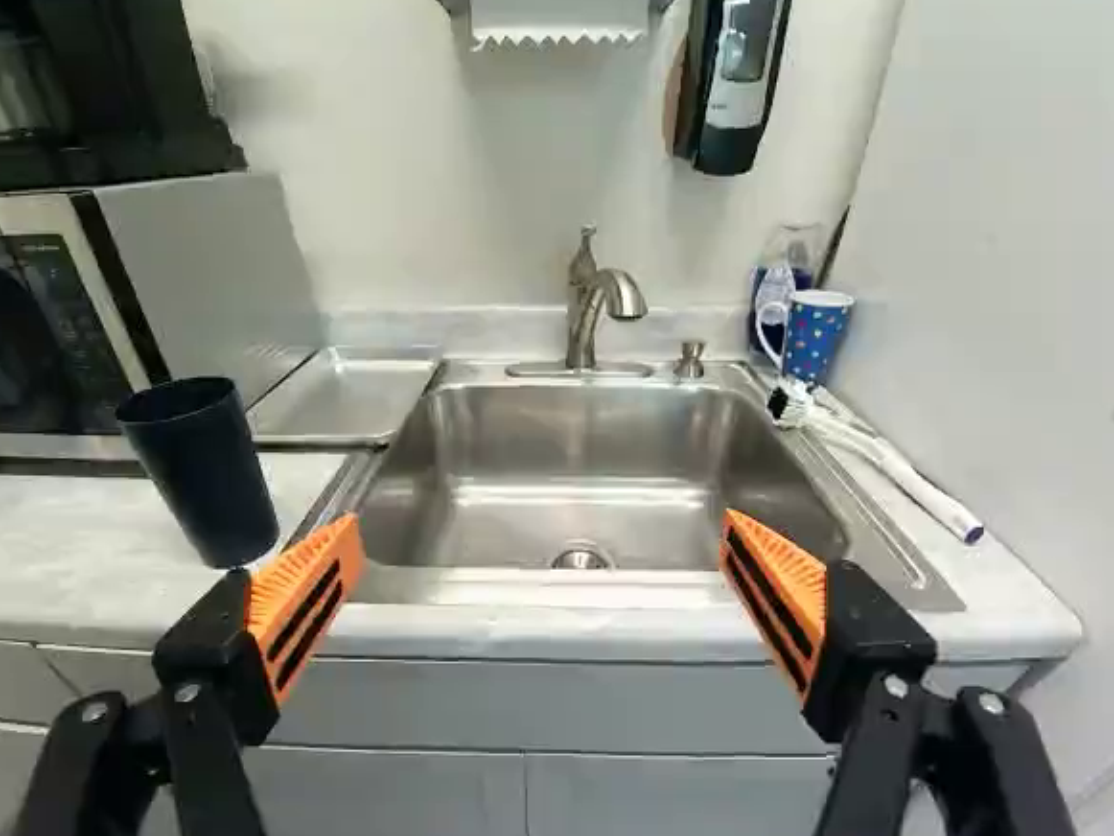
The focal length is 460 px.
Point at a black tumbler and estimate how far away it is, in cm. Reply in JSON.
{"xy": [185, 426], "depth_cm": 35.8}
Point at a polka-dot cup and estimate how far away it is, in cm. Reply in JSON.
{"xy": [815, 315], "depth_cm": 68.6}
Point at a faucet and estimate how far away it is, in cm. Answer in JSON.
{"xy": [610, 288], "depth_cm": 57.3}
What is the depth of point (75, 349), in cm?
46.9
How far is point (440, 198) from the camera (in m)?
0.778
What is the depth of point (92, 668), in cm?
42.2
